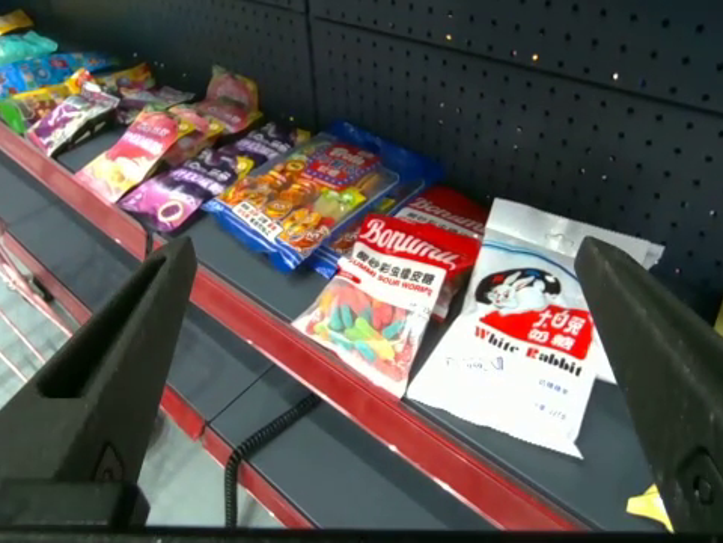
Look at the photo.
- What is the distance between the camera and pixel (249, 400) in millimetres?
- That's 885mm.
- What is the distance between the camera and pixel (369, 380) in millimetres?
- That's 437mm.
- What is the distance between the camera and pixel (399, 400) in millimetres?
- That's 426mm.
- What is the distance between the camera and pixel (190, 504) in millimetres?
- That's 875mm.
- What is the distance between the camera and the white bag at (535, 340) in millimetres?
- That's 422mm.
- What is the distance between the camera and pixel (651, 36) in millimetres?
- That's 424mm.
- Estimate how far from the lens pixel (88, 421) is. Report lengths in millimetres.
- That's 73mm.
